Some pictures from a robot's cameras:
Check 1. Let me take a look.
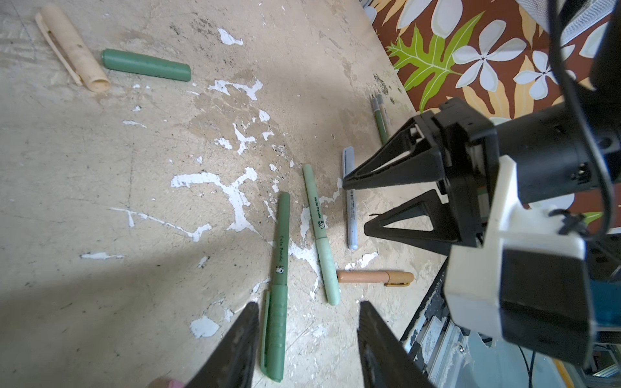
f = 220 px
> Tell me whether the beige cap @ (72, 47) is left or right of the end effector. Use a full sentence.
Aligning the TCP with the beige cap @ (72, 47) requires a shift to the left.
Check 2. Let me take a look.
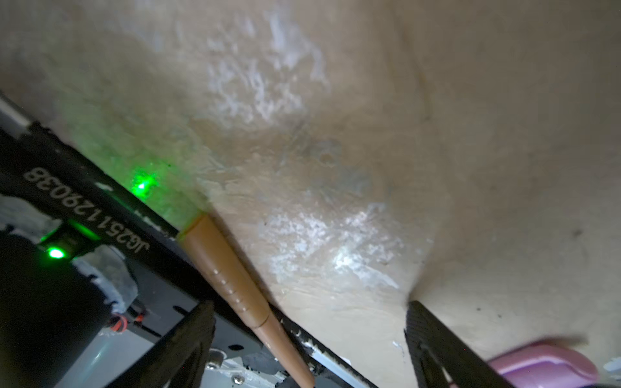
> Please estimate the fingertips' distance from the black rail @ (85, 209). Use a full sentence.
Measured at the fingertips, my distance to the black rail @ (85, 209) is 9.9 centimeters.
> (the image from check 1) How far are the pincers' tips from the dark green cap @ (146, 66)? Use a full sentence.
The dark green cap @ (146, 66) sits 20.6 centimeters from the gripper's fingertips.
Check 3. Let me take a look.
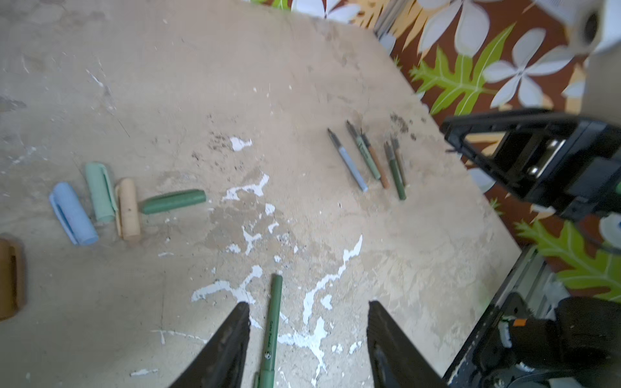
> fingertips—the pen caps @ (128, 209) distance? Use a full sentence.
The separation between the fingertips and the pen caps @ (128, 209) measures 20.8 centimeters.
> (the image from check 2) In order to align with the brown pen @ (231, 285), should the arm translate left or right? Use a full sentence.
The brown pen @ (231, 285) lies to the gripper's left.
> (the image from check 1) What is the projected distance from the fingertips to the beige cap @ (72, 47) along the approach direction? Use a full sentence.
The remaining forward travel before the fingers are even with the beige cap @ (72, 47) is 10.7 centimeters.
